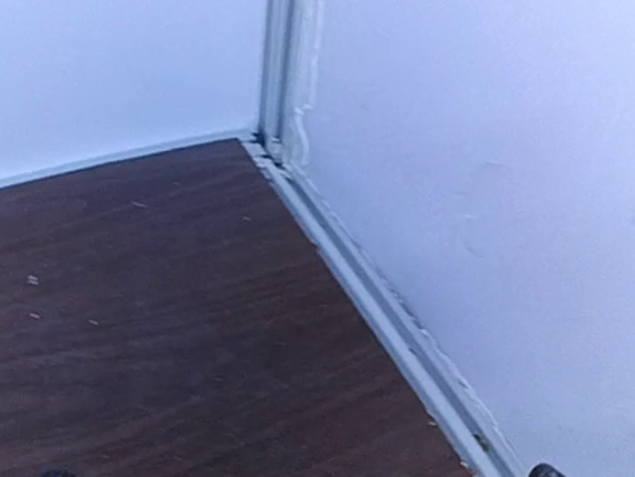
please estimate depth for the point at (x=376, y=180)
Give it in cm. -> 43.4 centimeters
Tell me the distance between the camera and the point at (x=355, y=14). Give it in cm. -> 40.2 centimeters
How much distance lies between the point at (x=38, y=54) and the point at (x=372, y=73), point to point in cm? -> 29.0 centimeters
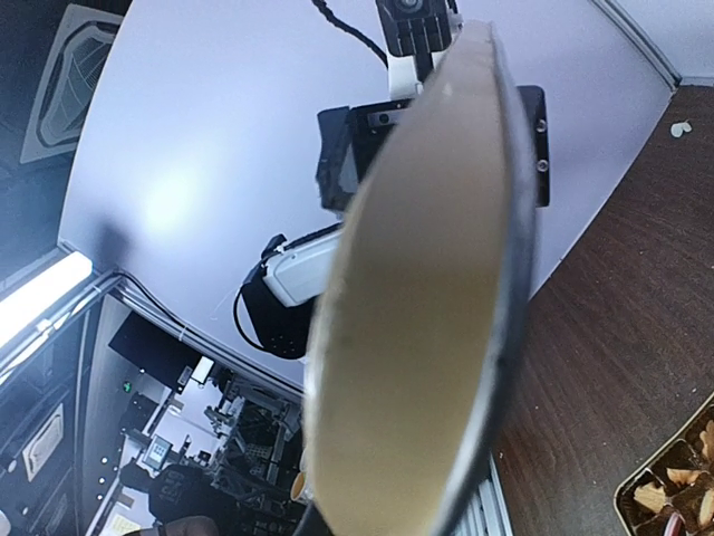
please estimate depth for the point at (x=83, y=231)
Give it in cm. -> 68.2 centimeters
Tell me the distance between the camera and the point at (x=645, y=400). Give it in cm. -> 33.5 centimeters
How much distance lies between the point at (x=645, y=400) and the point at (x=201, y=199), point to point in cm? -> 75.8 centimeters
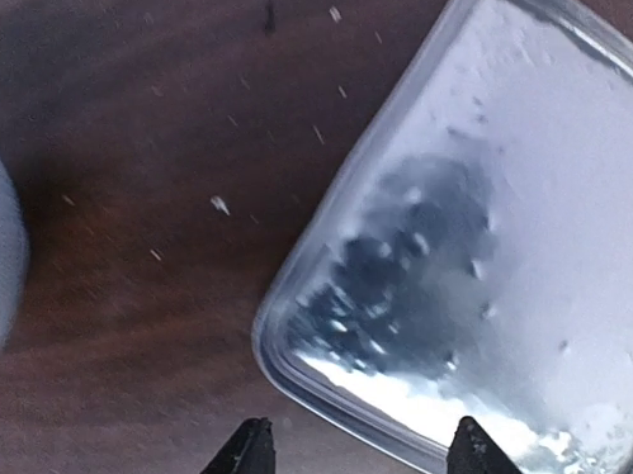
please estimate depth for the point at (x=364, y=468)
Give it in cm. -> 15.0 centimeters
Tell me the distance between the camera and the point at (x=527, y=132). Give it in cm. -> 14.5 centimeters
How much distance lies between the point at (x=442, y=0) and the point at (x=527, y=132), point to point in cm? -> 6.5 centimeters
